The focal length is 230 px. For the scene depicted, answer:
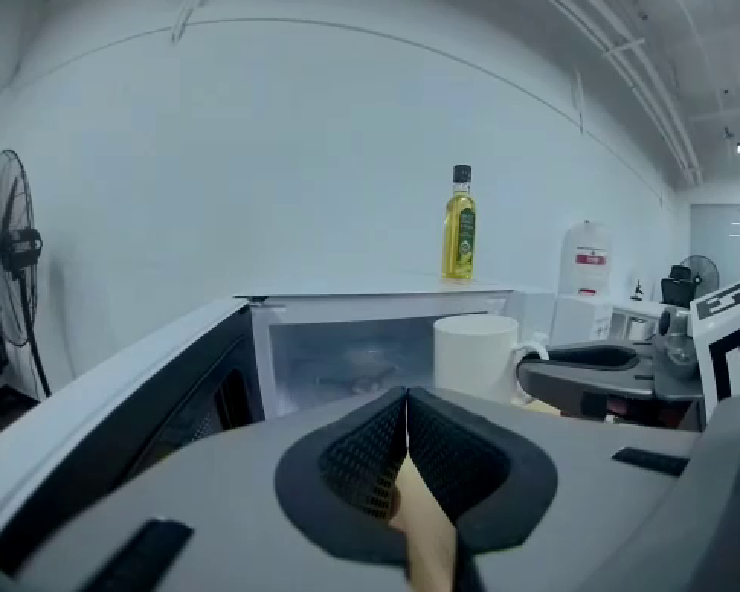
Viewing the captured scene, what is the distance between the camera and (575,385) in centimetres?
10.9

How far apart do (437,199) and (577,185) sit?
3.970 feet

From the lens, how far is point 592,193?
1.17m

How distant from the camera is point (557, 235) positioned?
113.8 cm

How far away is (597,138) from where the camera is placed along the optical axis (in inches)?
43.62

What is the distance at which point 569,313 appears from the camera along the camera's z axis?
3.684 feet

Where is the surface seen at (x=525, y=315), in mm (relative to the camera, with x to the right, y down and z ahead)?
(214, 30, 277)

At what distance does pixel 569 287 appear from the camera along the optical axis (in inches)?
45.13

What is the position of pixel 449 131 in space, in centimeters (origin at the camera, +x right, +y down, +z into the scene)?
(35.5, -77.1, 88.2)

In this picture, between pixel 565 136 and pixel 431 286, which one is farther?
pixel 565 136

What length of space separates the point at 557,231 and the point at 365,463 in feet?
5.39

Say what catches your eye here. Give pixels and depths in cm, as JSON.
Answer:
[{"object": "cup", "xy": [478, 354], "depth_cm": 18.5}]

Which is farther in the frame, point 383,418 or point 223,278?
point 223,278

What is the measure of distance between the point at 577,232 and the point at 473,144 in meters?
0.89

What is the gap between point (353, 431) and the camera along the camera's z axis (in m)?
0.07

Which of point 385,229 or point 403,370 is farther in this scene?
point 385,229

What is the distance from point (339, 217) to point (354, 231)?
8.1cm

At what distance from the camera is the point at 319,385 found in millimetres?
409
